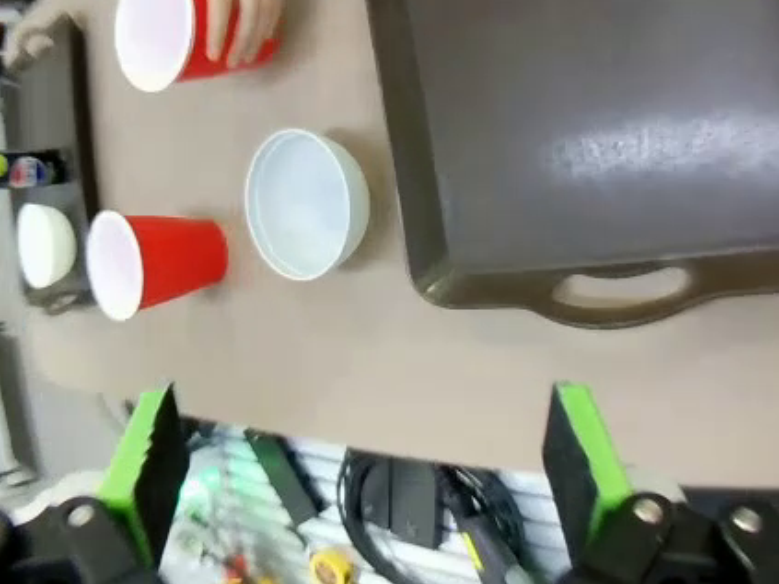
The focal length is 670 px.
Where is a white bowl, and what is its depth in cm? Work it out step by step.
Location: (306, 199)
Edges: (307, 131), (307, 279)
Size in the image = 279 - 131 = 148 px
Actual size ≈ 11.3 cm
Distance = focal length · actual size / size in the image = 670 · 11.3 / 148 = 51.2 cm
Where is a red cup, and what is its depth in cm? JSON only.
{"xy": [148, 260], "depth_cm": 54.7}
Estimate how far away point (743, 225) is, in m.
0.322
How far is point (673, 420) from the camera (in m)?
0.357
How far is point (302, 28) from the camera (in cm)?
53.6
